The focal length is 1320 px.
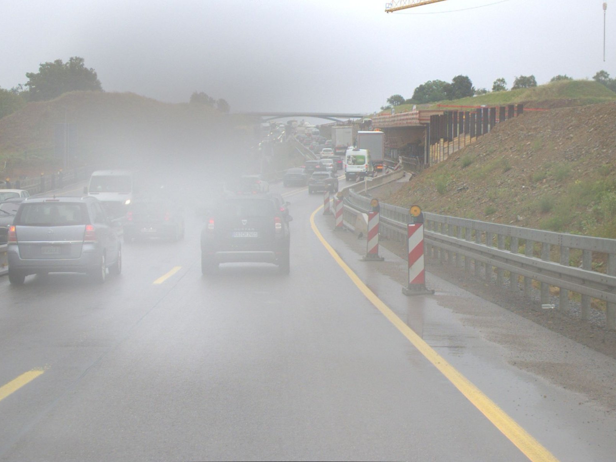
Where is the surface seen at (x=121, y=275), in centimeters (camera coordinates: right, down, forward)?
(-331, 79, 2339)

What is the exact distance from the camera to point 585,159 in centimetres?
5056

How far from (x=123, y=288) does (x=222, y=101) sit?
4.77m

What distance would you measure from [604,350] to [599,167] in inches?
1303

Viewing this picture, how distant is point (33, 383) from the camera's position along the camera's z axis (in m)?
11.2

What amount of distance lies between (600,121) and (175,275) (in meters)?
33.6

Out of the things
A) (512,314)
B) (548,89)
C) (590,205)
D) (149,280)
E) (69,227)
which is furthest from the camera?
(590,205)

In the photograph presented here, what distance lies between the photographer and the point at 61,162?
23.1 metres

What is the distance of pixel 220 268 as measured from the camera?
84.8ft

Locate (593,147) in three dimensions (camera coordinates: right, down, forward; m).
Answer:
(11.15, -3.25, 51.66)

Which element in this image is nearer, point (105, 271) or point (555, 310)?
point (555, 310)

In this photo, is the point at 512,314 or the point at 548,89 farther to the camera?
the point at 548,89

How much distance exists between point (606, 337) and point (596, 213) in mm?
20181

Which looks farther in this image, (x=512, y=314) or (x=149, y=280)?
(x=149, y=280)

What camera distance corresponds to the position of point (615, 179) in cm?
4030

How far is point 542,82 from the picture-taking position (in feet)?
71.7

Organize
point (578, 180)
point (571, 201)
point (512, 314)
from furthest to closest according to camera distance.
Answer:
point (578, 180) > point (571, 201) > point (512, 314)

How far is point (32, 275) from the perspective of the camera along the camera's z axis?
22930 mm

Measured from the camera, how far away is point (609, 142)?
5032 centimetres

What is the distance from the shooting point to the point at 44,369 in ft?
39.8

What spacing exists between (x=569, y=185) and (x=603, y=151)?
140 inches

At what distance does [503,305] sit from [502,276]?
436 cm

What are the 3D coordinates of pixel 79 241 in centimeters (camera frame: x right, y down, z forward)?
(-401, 18, 2309)
